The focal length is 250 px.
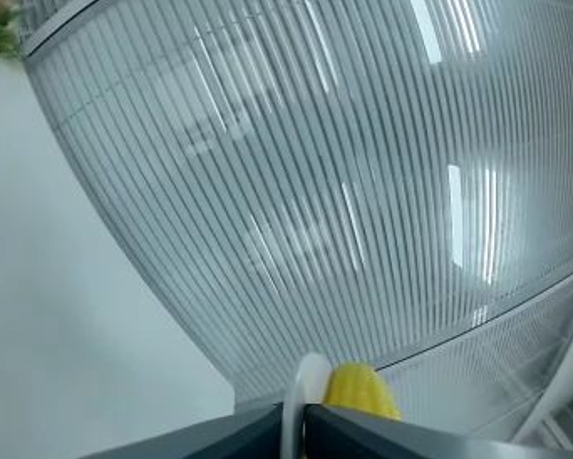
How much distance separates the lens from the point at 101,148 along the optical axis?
45.4 cm

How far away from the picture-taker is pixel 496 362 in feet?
2.599

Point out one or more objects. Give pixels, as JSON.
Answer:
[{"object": "plate", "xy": [297, 406]}, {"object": "corn", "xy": [345, 396]}]

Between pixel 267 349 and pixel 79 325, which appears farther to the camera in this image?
pixel 267 349

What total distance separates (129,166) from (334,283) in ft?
1.705

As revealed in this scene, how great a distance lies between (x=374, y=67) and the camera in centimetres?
45.9

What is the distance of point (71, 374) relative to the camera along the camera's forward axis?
253mm

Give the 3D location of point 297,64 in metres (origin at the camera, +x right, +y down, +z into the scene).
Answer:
(0.017, -0.309, 0.450)

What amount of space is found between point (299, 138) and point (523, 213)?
68.6 cm

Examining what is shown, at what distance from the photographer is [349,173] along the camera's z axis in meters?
0.524

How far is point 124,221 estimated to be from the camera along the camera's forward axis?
505 millimetres

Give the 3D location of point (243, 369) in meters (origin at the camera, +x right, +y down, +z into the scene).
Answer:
(-0.133, 0.410, 0.669)

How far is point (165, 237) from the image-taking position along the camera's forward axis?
529 mm

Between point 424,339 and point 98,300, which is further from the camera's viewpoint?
point 424,339

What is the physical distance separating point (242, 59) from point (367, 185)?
0.345 m

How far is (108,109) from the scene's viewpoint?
435 mm

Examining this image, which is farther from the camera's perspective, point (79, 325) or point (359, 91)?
point (359, 91)

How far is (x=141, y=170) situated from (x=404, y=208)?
56.4cm
